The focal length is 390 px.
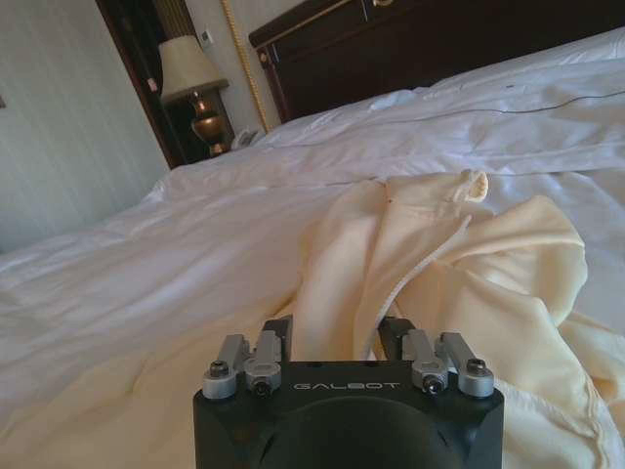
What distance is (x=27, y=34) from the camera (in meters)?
2.86

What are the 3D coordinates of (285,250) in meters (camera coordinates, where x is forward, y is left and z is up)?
(0.526, 0.039, -0.015)

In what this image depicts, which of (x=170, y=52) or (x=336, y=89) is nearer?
(x=336, y=89)

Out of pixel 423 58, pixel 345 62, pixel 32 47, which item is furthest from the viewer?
pixel 32 47

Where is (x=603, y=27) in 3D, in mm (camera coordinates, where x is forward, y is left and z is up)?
(1204, -907, 667)

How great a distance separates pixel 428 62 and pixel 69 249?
1481 mm

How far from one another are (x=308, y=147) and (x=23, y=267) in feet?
2.62

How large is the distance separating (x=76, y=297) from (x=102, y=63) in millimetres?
3380

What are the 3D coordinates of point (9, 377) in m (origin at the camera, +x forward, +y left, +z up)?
(0.417, 0.334, -0.151)

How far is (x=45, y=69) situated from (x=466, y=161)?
3.52 meters

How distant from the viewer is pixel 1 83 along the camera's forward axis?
108.71 inches

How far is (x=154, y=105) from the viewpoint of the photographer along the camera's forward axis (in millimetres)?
3399

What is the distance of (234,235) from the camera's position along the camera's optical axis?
64.3 centimetres

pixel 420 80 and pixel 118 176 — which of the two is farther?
pixel 118 176

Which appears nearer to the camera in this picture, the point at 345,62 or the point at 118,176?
the point at 345,62

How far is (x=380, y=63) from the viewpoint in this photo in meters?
1.74

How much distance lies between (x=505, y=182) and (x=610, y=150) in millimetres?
113

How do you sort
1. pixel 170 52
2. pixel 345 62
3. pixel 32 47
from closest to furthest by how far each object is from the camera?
pixel 345 62 < pixel 170 52 < pixel 32 47

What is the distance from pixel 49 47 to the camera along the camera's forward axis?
2.96 meters

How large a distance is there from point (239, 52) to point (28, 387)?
2.32 metres

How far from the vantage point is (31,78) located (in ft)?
9.46

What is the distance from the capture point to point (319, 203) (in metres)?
0.67

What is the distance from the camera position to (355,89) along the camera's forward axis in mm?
1884
